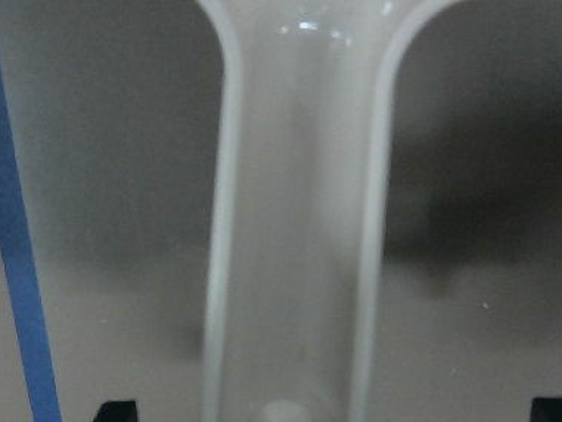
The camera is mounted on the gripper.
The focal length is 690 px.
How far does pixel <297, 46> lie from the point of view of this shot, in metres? 0.18 m
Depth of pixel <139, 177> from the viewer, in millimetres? 200 mm
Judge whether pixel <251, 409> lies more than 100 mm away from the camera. Yep
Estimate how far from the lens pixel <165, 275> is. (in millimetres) 208 mm
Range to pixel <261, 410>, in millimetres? 193 mm
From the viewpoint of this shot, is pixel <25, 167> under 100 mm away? Nope
